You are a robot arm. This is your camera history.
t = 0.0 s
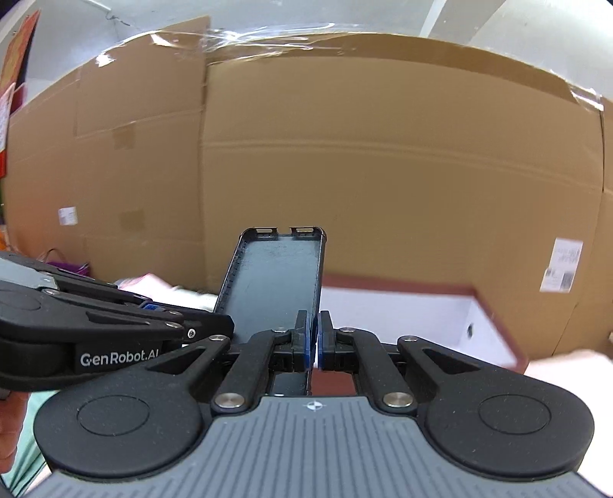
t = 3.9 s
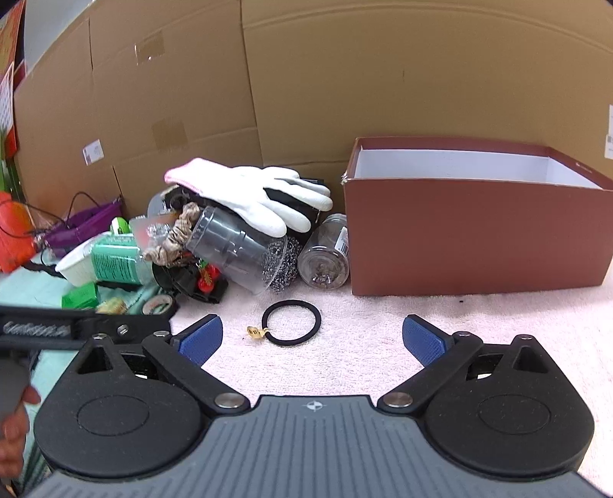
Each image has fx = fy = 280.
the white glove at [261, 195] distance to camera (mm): 248
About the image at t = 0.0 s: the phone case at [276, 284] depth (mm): 177
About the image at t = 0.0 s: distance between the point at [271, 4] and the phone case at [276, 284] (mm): 427
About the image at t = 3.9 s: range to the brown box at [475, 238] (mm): 199
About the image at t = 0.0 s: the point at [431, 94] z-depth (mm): 319
